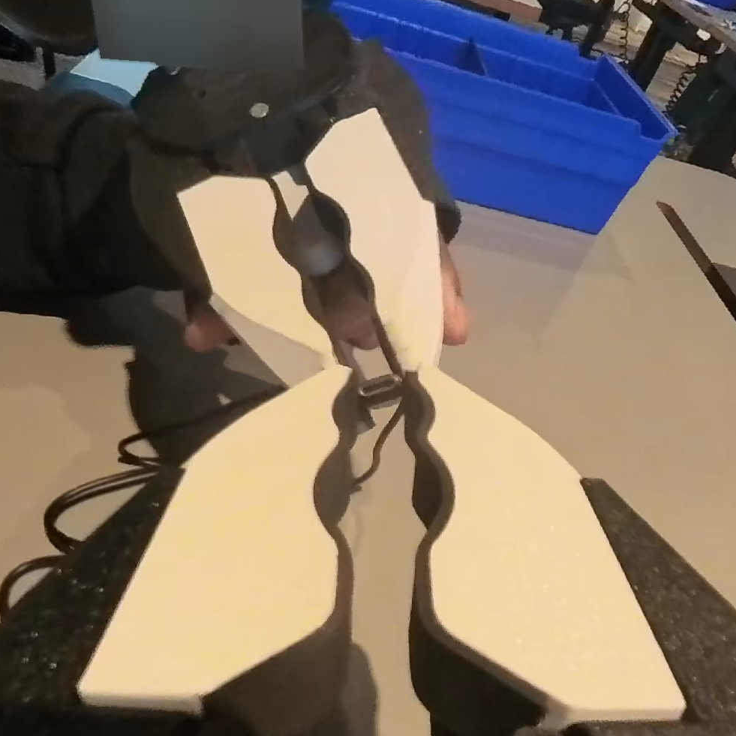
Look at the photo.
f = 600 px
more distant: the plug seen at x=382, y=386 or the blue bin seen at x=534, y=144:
the blue bin
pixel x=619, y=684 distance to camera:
6 centimetres
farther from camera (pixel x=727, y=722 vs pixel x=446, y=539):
pixel x=446, y=539
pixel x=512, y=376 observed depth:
37 centimetres
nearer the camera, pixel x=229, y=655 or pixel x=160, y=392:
pixel x=229, y=655
